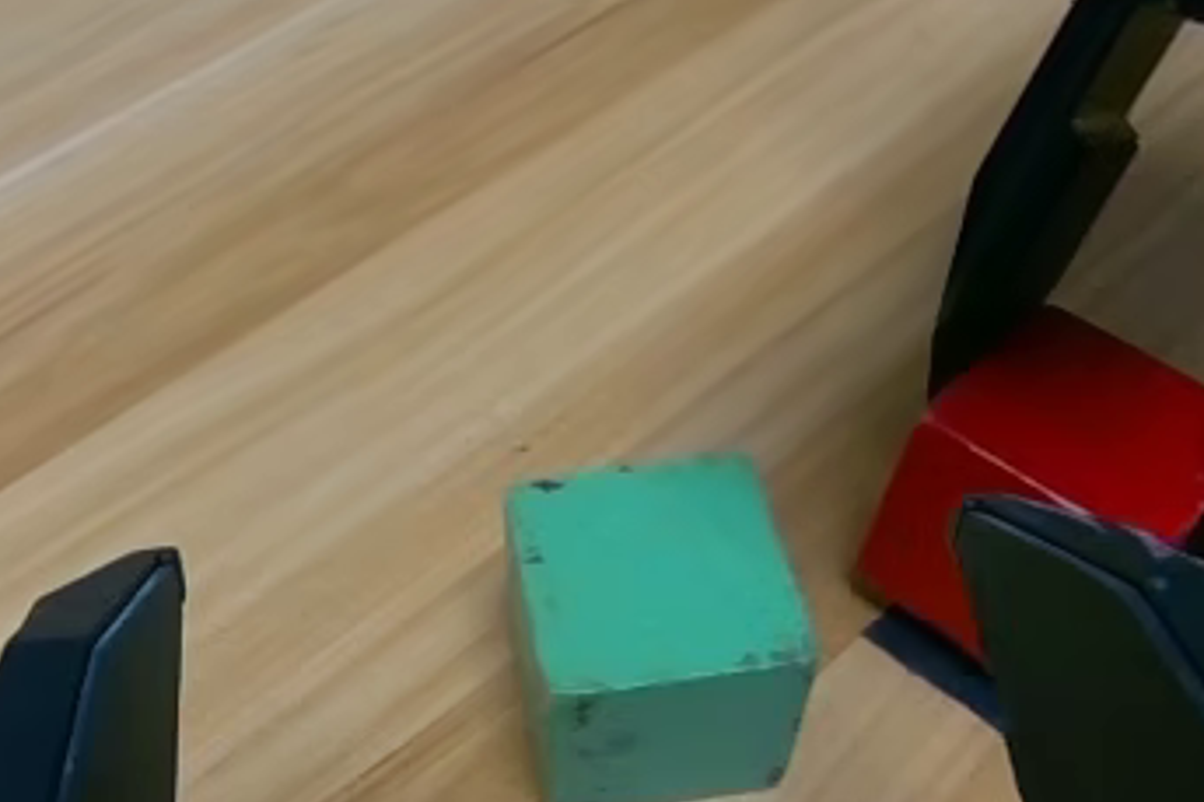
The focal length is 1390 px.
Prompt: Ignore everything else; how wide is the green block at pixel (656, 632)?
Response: 1.6 inches

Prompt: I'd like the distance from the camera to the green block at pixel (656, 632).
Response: 8.0 inches

